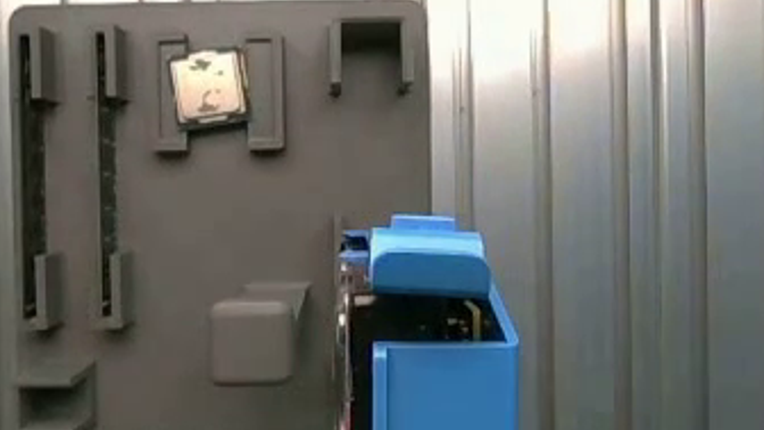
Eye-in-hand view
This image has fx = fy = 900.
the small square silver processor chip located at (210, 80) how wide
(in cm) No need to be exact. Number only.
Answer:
4
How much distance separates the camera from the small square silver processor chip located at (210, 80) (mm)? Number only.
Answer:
434
